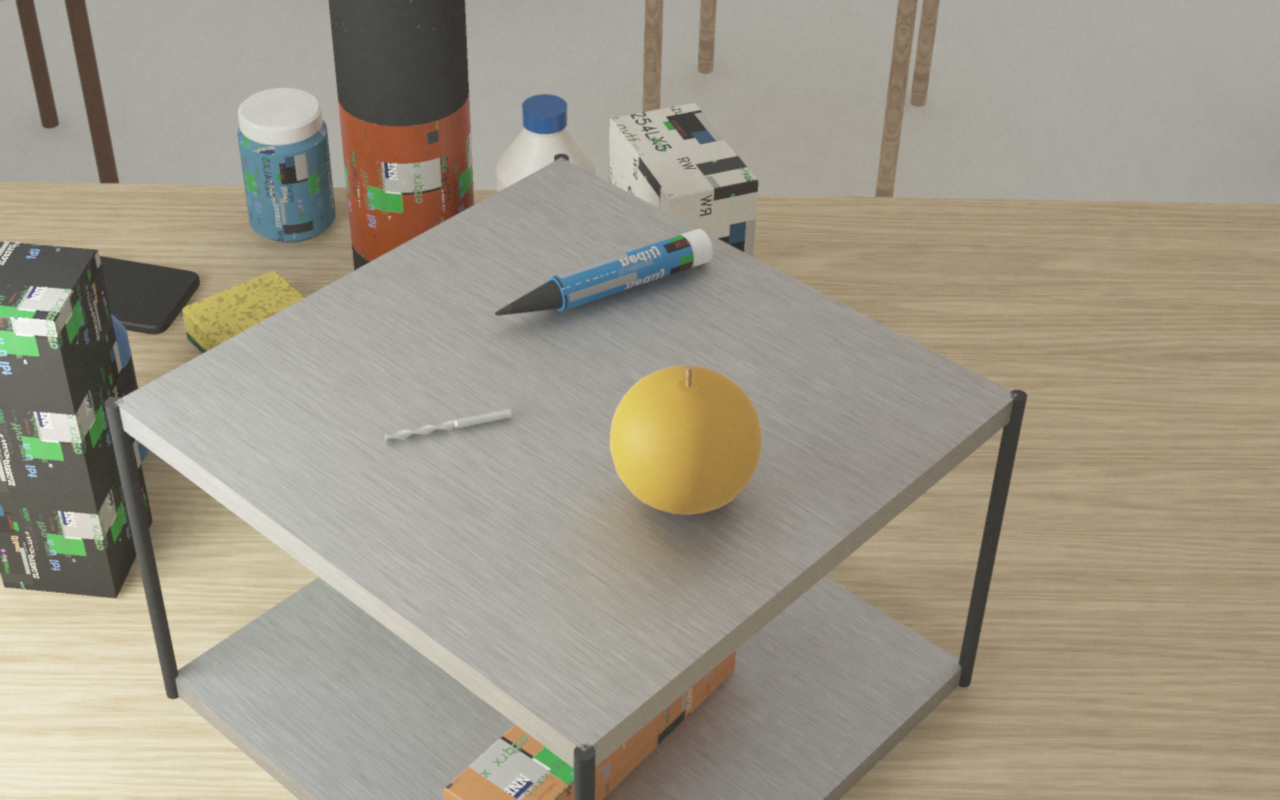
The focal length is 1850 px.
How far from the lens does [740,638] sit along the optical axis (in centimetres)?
80.2

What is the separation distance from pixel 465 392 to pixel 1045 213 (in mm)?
666

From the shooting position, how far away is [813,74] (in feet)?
10.762

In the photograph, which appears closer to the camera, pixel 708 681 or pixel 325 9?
pixel 708 681

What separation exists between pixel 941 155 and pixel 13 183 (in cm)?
193.6

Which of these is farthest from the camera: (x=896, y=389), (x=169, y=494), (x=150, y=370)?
(x=150, y=370)

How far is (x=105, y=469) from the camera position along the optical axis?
1052mm

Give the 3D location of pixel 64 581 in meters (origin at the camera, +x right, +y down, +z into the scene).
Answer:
(-0.337, 0.106, 1.085)

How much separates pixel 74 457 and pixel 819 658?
429 mm

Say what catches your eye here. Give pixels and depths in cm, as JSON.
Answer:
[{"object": "box", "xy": [60, 426], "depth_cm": 100.6}]

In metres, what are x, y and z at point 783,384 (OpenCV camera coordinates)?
(0.071, -0.008, 0.922)

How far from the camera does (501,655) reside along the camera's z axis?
778 mm

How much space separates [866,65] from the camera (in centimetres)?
330.9

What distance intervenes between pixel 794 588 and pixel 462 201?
539 millimetres

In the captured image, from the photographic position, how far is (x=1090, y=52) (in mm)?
3363

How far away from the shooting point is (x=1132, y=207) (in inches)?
56.54

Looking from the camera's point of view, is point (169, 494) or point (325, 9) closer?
point (169, 494)

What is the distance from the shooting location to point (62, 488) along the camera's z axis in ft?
3.399
